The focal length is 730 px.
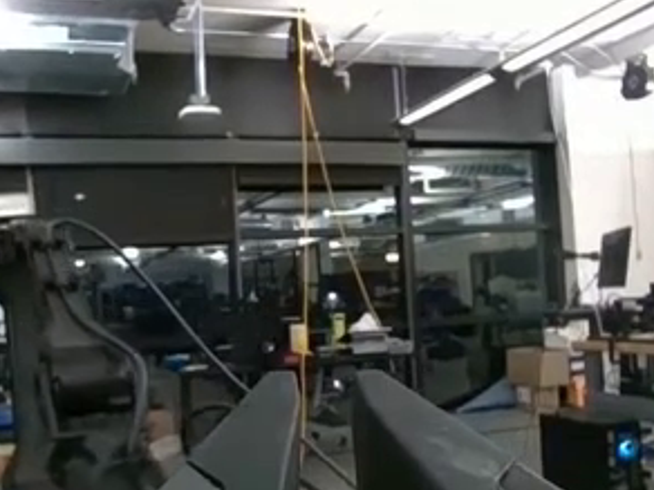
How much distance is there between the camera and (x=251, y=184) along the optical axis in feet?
17.48

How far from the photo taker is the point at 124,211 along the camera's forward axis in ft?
16.58

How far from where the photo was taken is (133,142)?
513.0 centimetres

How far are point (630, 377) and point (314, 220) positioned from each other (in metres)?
2.48

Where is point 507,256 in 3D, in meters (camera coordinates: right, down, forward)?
(1.382, 0.093, 5.781)

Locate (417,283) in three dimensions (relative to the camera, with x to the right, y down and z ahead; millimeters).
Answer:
(671, 292, 5582)

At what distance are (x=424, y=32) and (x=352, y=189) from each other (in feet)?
3.95

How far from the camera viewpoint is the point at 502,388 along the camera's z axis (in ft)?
18.68

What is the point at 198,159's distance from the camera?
5.24m

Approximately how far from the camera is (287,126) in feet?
17.93

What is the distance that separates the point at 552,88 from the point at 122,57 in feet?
10.83

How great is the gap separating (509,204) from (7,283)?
5.48 metres

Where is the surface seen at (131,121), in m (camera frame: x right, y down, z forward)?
(-1.396, -0.870, 5.141)

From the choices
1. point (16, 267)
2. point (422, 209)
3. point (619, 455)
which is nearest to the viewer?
point (16, 267)

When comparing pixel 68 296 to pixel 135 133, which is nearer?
pixel 68 296

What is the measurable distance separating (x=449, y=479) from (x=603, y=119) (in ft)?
19.37

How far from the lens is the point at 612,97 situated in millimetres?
5567

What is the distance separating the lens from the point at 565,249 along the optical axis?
18.842 ft

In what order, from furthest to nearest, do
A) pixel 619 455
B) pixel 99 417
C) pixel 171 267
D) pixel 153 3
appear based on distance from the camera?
pixel 171 267
pixel 153 3
pixel 619 455
pixel 99 417

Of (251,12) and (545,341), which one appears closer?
(251,12)

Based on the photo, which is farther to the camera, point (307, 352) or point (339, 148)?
point (339, 148)

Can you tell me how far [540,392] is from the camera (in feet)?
18.07

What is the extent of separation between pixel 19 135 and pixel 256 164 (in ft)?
5.46
